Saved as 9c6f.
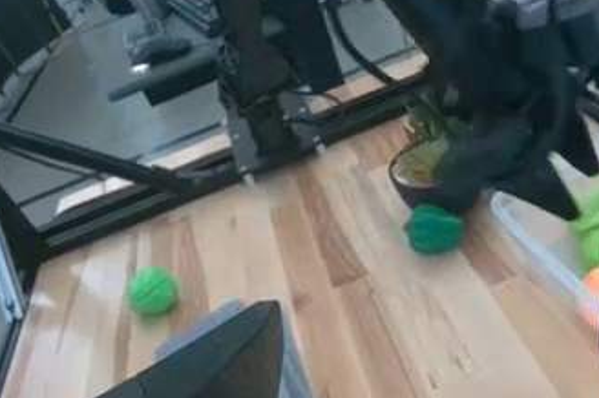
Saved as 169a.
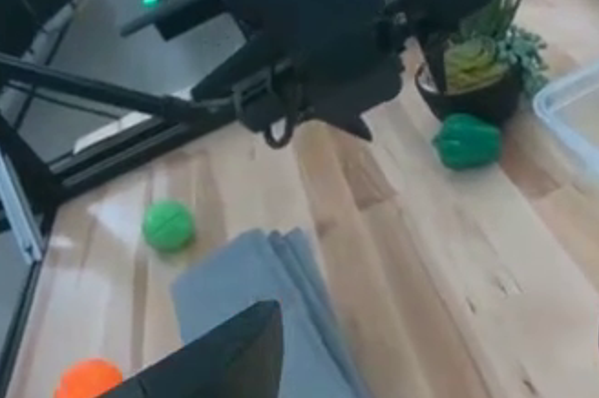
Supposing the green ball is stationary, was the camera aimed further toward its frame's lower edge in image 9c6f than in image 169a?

no

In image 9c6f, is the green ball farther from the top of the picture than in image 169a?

yes

